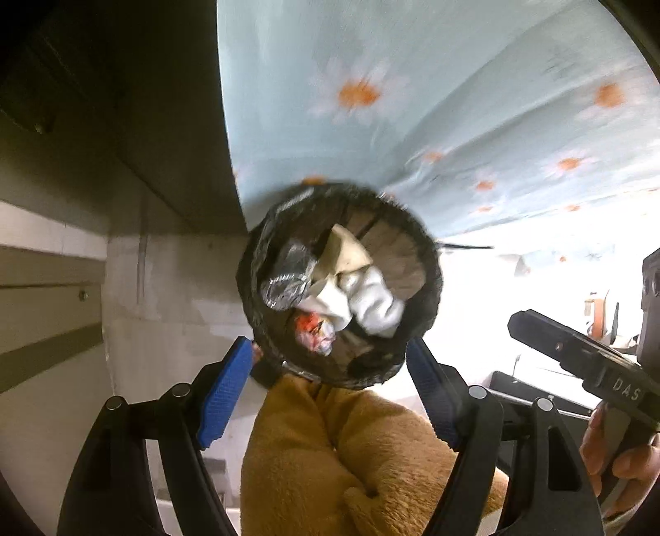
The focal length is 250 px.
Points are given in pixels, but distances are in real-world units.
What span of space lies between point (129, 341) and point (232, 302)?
40.4cm

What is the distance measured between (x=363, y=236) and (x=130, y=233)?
73.4cm

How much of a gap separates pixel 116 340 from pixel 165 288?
280 mm

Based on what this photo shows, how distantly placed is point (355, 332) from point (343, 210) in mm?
184

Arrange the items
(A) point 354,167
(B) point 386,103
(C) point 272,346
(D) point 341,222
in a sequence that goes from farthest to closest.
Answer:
(D) point 341,222 → (C) point 272,346 → (A) point 354,167 → (B) point 386,103

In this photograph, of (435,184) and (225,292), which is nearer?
(435,184)

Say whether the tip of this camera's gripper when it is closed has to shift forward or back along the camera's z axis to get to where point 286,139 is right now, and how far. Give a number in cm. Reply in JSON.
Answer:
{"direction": "forward", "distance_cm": 3.1}

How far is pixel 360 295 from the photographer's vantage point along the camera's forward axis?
35.4 centimetres

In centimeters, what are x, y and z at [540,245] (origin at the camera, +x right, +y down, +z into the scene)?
(49.8, -7.2, 45.2)

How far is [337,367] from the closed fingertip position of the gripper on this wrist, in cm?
20.0

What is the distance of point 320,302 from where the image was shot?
0.33 metres

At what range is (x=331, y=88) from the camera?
108 millimetres

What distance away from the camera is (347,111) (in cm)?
13.2

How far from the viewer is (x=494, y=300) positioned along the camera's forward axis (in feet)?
3.49

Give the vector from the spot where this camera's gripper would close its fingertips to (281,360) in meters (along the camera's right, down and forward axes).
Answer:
(-0.054, 0.056, 0.131)

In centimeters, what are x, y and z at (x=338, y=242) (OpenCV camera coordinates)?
(0.9, -4.8, 36.6)

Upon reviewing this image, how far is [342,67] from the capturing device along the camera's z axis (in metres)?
0.09

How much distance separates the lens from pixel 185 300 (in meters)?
0.69

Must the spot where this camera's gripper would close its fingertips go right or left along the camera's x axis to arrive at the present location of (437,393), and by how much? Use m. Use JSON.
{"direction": "right", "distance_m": 0.037}

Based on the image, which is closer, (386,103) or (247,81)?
(247,81)

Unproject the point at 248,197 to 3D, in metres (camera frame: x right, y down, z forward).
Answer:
(-0.091, -0.086, 0.261)

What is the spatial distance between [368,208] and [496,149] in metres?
0.20

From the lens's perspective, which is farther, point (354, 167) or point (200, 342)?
point (200, 342)

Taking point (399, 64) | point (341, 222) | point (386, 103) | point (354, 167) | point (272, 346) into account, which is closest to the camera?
point (399, 64)

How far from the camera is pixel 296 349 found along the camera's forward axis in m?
0.30

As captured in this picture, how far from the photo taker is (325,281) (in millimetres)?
334

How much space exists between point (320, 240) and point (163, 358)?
684 mm
